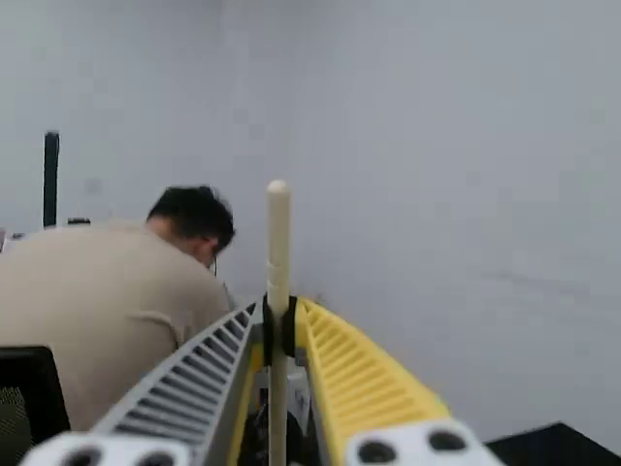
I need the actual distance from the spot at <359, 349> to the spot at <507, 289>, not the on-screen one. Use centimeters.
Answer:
Around 76.8 centimeters, point to point.
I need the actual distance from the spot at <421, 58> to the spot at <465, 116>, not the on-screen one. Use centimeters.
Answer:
Around 19.9 centimeters, point to point.
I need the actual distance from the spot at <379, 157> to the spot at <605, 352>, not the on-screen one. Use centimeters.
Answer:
Around 63.2 centimeters, point to point.
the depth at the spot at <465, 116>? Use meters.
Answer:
The depth is 0.886 meters.
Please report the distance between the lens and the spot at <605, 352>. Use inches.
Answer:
Somewhere near 25.5 inches.
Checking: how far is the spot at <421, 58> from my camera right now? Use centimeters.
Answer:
98.8 centimeters.
